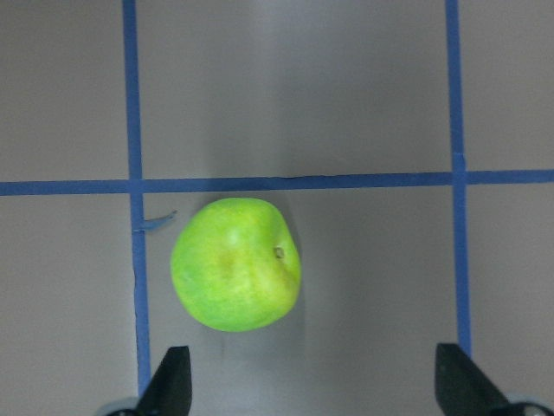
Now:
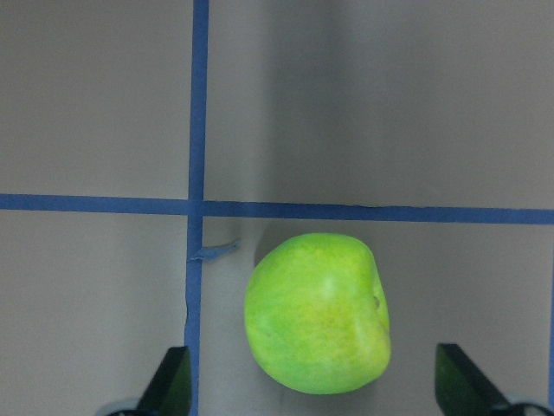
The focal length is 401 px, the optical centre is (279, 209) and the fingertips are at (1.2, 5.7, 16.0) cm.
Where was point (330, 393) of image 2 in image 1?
[245, 329]
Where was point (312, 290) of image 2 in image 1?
[216, 239]
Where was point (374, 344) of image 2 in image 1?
[271, 282]
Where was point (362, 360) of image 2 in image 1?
[260, 295]
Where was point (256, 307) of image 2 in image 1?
[177, 259]
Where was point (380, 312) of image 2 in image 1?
[287, 260]
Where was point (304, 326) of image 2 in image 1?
[211, 269]
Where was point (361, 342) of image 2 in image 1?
[258, 280]
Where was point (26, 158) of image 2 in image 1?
out of view
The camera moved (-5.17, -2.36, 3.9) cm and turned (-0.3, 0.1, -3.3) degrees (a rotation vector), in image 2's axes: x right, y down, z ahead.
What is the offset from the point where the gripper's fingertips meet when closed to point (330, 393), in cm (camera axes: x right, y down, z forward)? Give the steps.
Match in image 1: (245, 329)
Lens distortion: small
With the camera's turn undone = (245, 329) rotated by (0.3, -0.1, 3.3) degrees = (238, 325)
Disparity in x = 238 - 330 = -92 px
Pixels from centre = 238 - 279 = -41 px
Depth = (focal length * move right - pixels from centre * move ahead) / disparity = (401 * (-5.17) - (-41) * 3.9) / (-92) = (-2073.17 - (-159.9)) / (-92) = -1913.27 / (-92) = 20.8 cm
Right of the camera = (x - centre x) * depth / focal length = (330 - 279) * 20.8 / 401 = 2.6 cm
Down from the camera = (y - centre y) * depth / focal length = (393 - 209) * 20.8 / 401 = 9.5 cm
Offset = (right, down, depth) - fingertips = (2.6, 9.5, 20.8) - (1.2, 5.7, 16.0) = (1.4, 3.8, 4.8) cm
Would the fingertips close on that exact spot? no
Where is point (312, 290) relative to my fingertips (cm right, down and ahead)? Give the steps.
Match in image 1: (216, 239)
Lens distortion: small
With the camera's turn undone = (216, 239) rotated by (0.3, -0.1, 3.3) degrees = (214, 233)
Disparity in x = 214 - 312 = -98 px
Pixels from centre = 214 - 279 = -65 px
Depth = (focal length * move right - pixels from centre * move ahead) / disparity = (401 * (-5.17) - (-65) * 3.9) / (-98) = (-2073.17 - (-253.5)) / (-98) = -1819.67 / (-98) = 18.6 cm
Right of the camera = (x - centre x) * depth / focal length = (312 - 279) * 18.6 / 401 = 1.5 cm
Down from the camera = (y - centre y) * depth / focal length = (290 - 209) * 18.6 / 401 = 3.8 cm
Offset = (right, down, depth) - fingertips = (1.5, 3.8, 18.6) - (1.2, 5.7, 16.0) = (0.3, -1.9, 2.6) cm
Would the fingertips close on that exact spot? no
